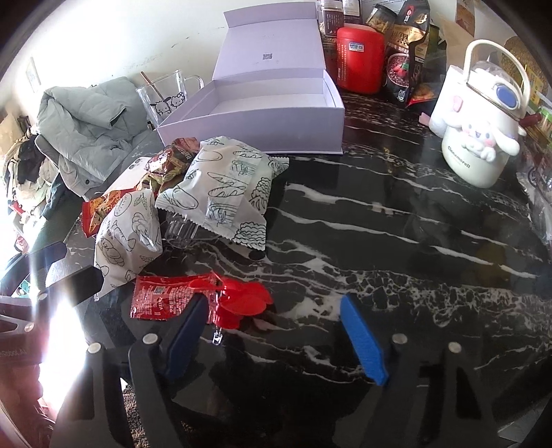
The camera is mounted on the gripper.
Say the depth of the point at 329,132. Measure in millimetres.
200 millimetres
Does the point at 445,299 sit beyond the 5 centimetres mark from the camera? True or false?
True
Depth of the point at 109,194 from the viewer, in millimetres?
196 millimetres
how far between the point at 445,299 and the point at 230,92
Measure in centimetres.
47 centimetres
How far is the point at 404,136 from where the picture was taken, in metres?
0.24 metres
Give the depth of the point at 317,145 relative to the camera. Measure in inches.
9 inches
